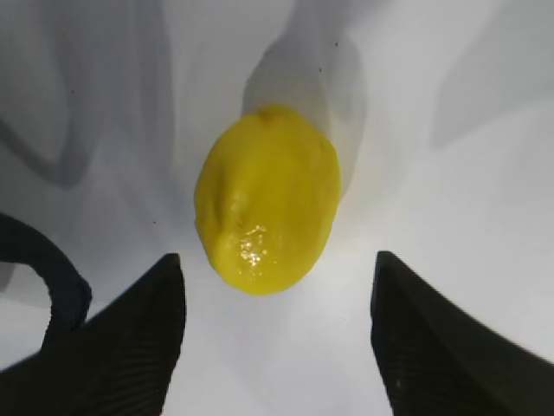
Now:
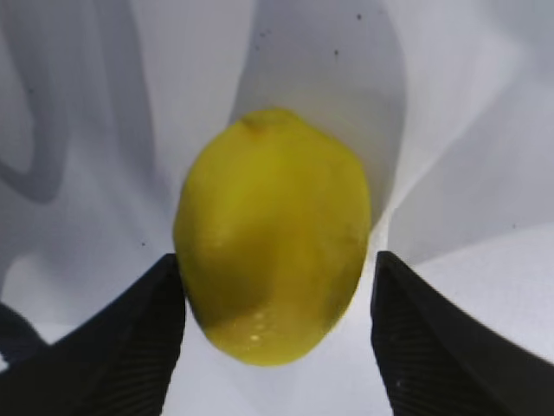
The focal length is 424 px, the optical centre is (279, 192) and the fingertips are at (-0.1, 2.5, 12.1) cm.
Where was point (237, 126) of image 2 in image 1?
[251, 116]
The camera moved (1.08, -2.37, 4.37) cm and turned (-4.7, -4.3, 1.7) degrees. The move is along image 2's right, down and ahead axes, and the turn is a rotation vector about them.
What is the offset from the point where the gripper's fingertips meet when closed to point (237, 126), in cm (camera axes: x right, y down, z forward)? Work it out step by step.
In image 1: (251, 116)
Lens distortion: small
With the camera's turn undone = (251, 116) rotated by (4.7, 4.3, -1.7) degrees = (280, 80)
Shift in y = 80 - 126 = -46 px
Pixels from centre = 80 - 192 = -112 px
Depth = (focal length * move down - pixels from centre * move ahead) / shift = (424 * (-2.37) - (-112) * 4.37) / (-46) = (-1004.88 - (-489.44)) / (-46) = -515.44 / (-46) = 11.2 cm
Right of the camera = (x - centre x) * depth / focal length = (237 - 279) * 11.2 / 424 = -1.1 cm
Down from the camera = (y - centre y) * depth / focal length = (126 - 192) * 11.2 / 424 = -1.7 cm
From the fingertips = (right, down, depth) - fingertips = (-1.1, -1.7, 11.2) - (-0.1, 2.5, 12.1) = (-1.0, -4.2, -0.9) cm
Would closing now pinch that exact spot? no
